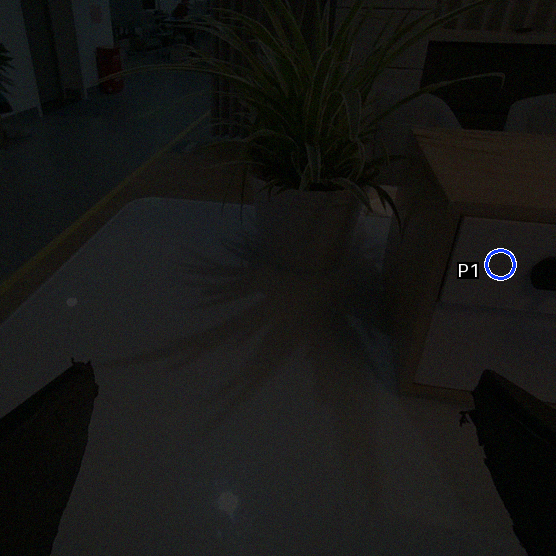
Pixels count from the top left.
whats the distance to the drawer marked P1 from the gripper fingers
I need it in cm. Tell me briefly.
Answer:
My estimate: 33.9 cm.
